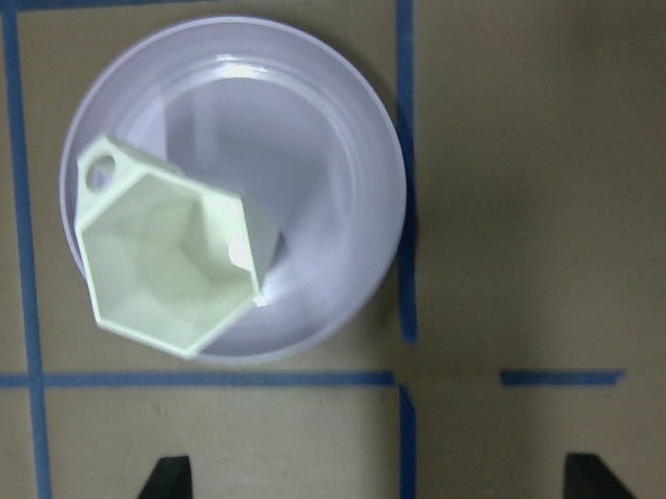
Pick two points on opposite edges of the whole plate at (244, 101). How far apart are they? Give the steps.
True size ≈ 19.8 cm
Edge pixels: (97, 78), (377, 286)
Size in pixels = sqrt((377 - 97)^2 + (286 - 78)^2) = 349 px
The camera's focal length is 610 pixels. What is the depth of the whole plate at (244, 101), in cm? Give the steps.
Distance = focal length * true size / size in pixels = 610 * 19.8 / 349 = 34.6 cm
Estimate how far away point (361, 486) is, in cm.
38.7
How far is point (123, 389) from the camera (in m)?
0.391
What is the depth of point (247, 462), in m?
0.391
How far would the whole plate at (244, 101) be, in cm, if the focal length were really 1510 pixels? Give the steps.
Distance = focal length * true size / size in pixels = 1510 * 19.8 / 349 = 85.7 cm
